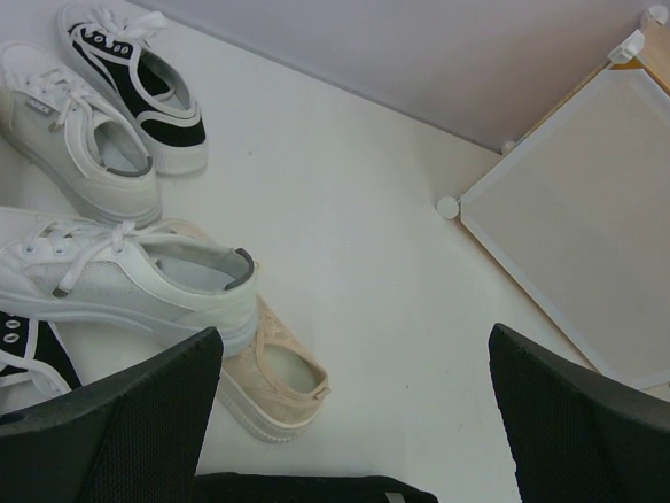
Question: From the camera's point of view, which way should the gripper move to reach the beige shoe at x=274, y=387, left or right?
Answer: left

Question: To swap the places of the white sneaker at x=53, y=117 and the beige shoe at x=274, y=387, which way in the image must the beige shoe at x=274, y=387 move, right or left?
Answer: left

Question: Trimming the image from the bottom edge upward, which of the white sneaker at x=53, y=117 or the beige shoe at x=274, y=387 stays visible longer?
Answer: the white sneaker

Question: Suppose the image is rotated 180 degrees. Which of the beige shoe at x=274, y=387 or the white sneaker at x=53, y=117 would end up nearer the bottom edge?
Answer: the white sneaker

